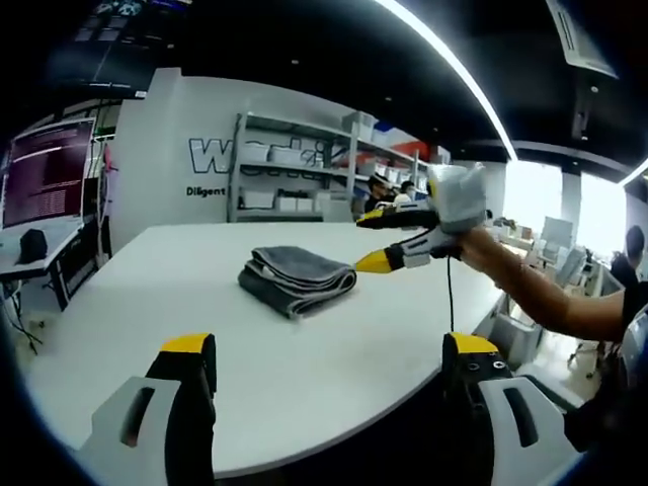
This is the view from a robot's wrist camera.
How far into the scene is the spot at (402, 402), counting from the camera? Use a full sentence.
From the lens, the spot at (402, 402) is about 0.18 m away.
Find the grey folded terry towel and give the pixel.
(297, 277)
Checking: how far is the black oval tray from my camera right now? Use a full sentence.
I can't answer that: there isn't a black oval tray in the photo.
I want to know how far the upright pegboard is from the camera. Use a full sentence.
I can't spot any upright pegboard.
